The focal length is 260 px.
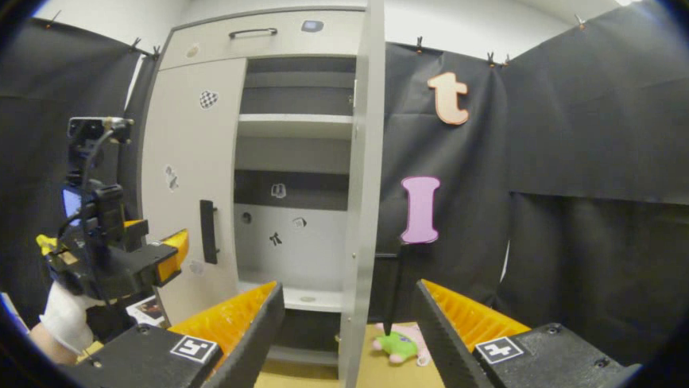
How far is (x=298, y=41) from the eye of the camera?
451 mm

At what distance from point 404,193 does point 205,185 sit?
2.482 feet

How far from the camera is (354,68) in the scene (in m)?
0.53

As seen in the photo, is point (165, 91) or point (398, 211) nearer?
point (165, 91)

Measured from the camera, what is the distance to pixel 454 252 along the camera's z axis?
1029mm

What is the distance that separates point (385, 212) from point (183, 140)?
2.554 feet

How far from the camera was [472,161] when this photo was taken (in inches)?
40.10

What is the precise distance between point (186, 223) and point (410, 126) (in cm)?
88.9

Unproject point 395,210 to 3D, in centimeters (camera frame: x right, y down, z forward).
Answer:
(20.3, 7.5, 100.5)

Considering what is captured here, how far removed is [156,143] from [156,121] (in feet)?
0.20

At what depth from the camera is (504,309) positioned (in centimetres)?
93.3

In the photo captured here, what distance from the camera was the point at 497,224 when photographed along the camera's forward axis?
1009mm

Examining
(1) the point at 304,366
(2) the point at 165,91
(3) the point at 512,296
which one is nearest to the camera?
(2) the point at 165,91

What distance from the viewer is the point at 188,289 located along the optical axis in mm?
481

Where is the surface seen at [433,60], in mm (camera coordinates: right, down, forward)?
(424, -718, 1012)

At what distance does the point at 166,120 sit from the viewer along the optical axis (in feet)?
1.44

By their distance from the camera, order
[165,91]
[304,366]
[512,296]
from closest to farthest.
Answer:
1. [165,91]
2. [304,366]
3. [512,296]

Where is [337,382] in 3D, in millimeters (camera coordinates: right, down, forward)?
(-25, 672, 592)

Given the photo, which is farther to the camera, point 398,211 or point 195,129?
point 398,211

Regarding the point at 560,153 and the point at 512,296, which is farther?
the point at 512,296

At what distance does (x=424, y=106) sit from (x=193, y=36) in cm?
91.0

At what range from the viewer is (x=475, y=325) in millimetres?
89

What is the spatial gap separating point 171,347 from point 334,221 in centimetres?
76.3
